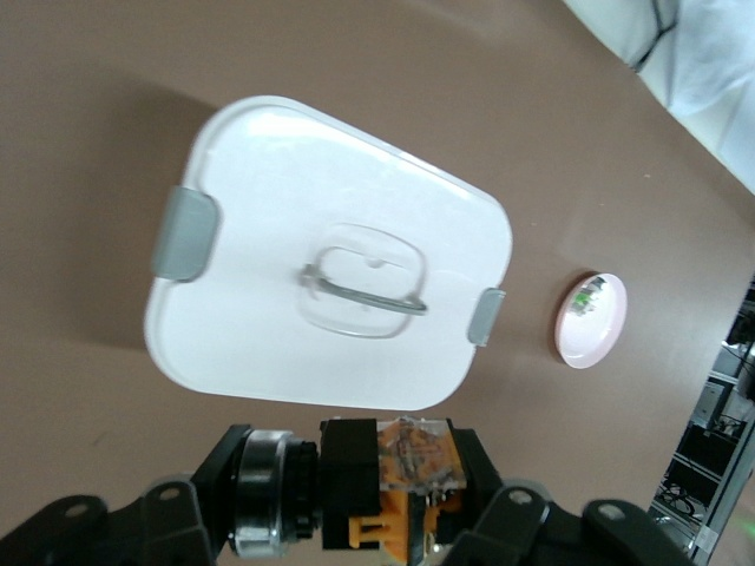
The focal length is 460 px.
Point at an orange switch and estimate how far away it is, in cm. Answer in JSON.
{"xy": [394, 484], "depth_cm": 12.2}
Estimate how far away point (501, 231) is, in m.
0.475
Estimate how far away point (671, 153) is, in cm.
85.5
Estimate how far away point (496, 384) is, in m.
0.772
